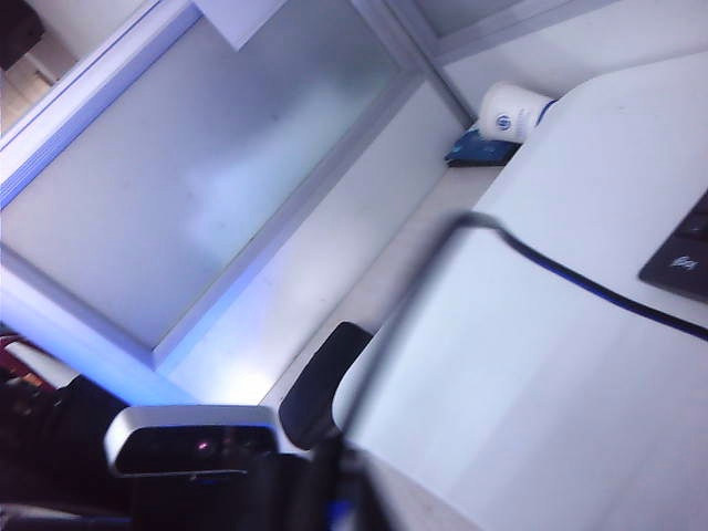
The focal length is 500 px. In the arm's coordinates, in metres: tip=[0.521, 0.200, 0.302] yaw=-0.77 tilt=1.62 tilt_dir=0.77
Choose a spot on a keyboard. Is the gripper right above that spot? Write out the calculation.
Keyboard: pixel (677, 268)
Going straight down, the gripper lands: below the image
Gap right in the image ≈ 0.111 m
Gap up in the image ≈ 0.209 m
Image right, in the arm's axes = (cos(yaw), sin(yaw)) = (cos(-0.77), sin(-0.77)) = (0.718, -0.696)
Image up, in the arm's axes = (-sin(yaw), cos(yaw)) = (0.696, 0.718)
Move = gap right × image right + gap up × image up = 0.111 × (0.718, -0.696) + 0.209 × (0.696, 0.718) = (0.225, 0.073) m
Goal = tip + move = (0.521, 0.200) + (0.225, 0.073) = (0.746, 0.273) m
Distance to move = √(0.225² + 0.073²) = 0.237 m
Lined up (within 0.02 m)? 0.237 ≥ 0.02, so no
